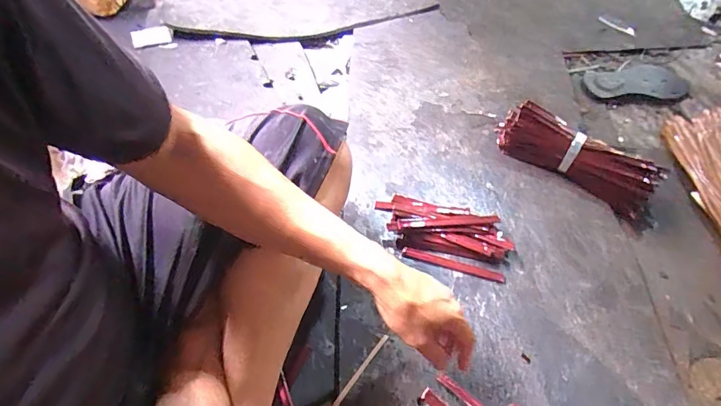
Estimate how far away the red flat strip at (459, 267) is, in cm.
61.6
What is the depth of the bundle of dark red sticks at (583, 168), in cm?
71.0
